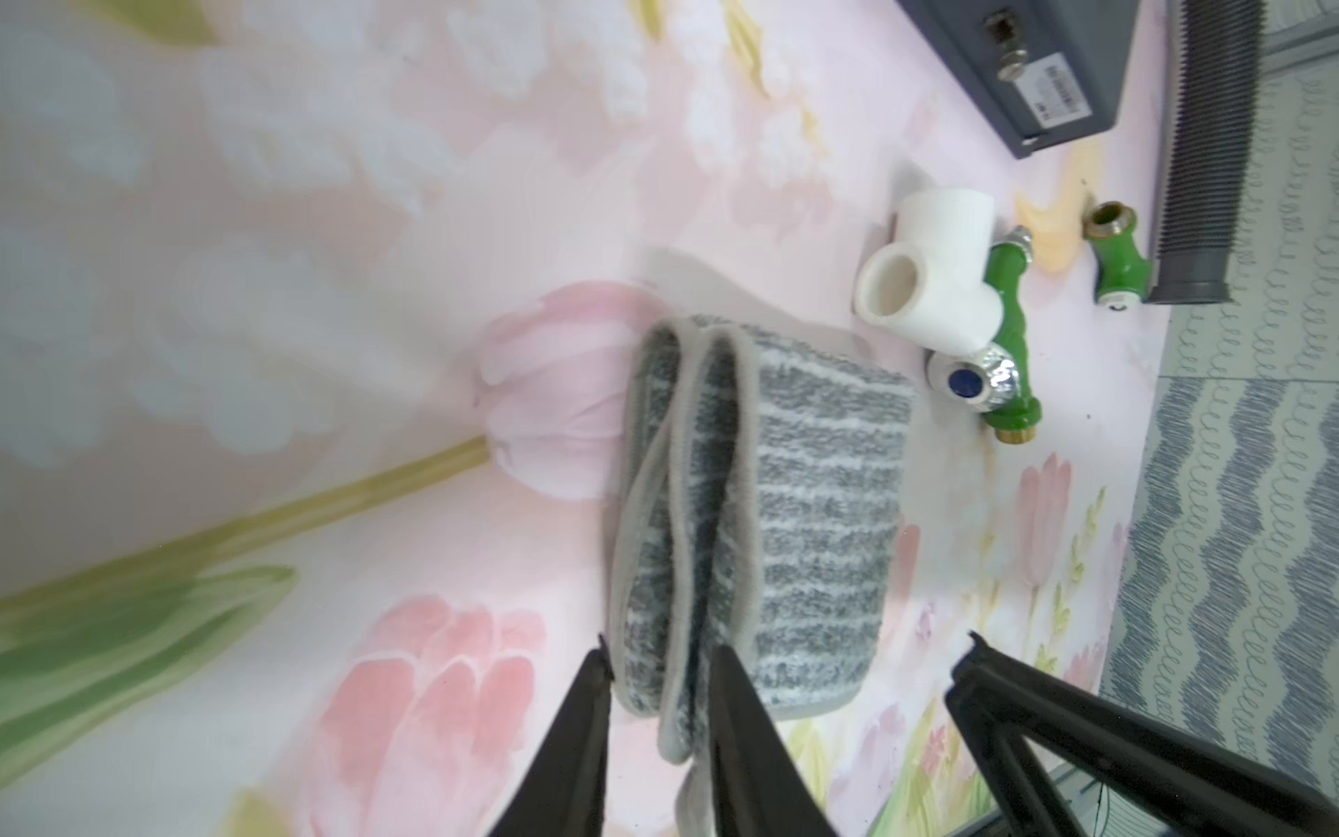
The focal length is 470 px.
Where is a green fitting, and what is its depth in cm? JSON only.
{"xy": [1109, 224], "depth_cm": 33.2}
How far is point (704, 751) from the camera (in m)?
0.132
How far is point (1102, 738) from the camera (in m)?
0.119
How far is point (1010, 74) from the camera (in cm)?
21.9
